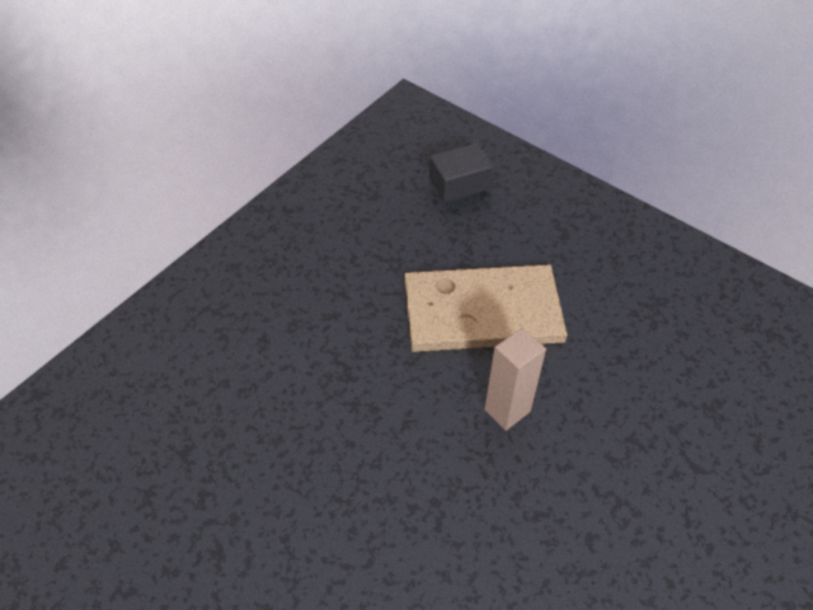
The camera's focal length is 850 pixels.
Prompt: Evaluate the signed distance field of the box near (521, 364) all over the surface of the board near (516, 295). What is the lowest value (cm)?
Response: 4.4 cm.

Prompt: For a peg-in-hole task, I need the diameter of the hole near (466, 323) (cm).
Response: 1.9 cm.

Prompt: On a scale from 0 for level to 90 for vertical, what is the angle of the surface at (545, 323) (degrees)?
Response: 0 degrees.

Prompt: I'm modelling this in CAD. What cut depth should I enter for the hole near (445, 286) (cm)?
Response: 0.8 cm.

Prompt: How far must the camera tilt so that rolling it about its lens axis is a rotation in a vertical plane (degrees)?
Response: 53 degrees.

